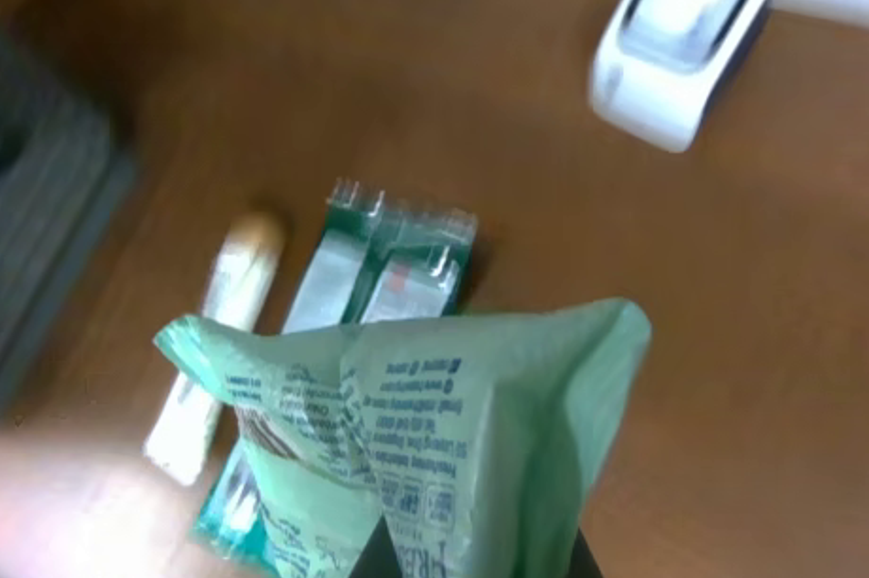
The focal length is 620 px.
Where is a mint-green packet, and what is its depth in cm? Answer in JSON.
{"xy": [486, 429], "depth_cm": 6.8}
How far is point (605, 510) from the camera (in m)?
0.42
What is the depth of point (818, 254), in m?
0.42
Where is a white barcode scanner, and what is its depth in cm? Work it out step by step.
Pixel: (688, 16)
Edge pixels: (618, 8), (735, 66)
Size in the image = √((735 - 618)² + (66 - 8)²) = 131 px
Real size ≈ 9.2 cm
Depth = focal length · real size / size in the image = 620 · 9.2 / 131 = 43.5 cm
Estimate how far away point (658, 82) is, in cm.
42.8
